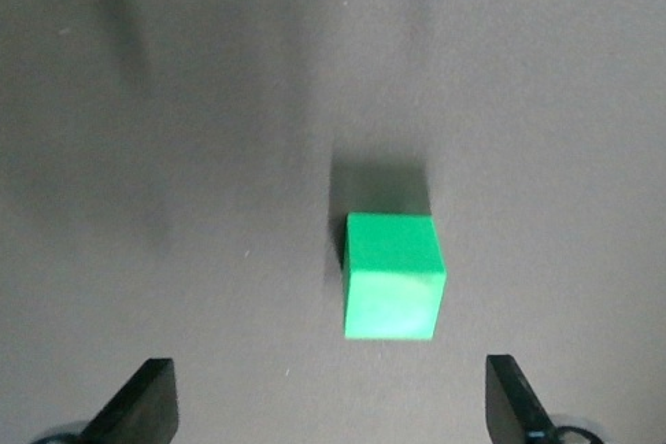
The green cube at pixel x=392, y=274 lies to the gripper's right.
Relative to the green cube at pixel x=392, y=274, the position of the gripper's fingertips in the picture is lower.
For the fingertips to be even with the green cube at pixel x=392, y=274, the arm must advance 1.1 inches.
